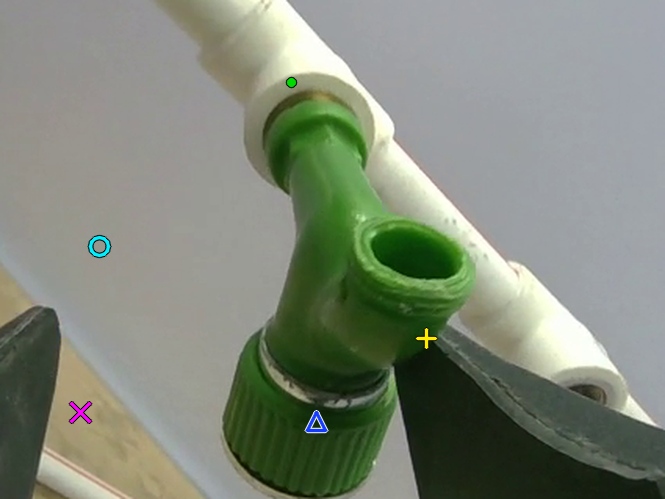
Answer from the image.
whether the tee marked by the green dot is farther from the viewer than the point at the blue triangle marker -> Yes.
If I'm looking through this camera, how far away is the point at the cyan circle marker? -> About 68.8 cm.
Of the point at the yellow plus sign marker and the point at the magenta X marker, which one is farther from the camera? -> The point at the magenta X marker.
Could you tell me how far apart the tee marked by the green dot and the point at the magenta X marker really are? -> About 53.8 cm.
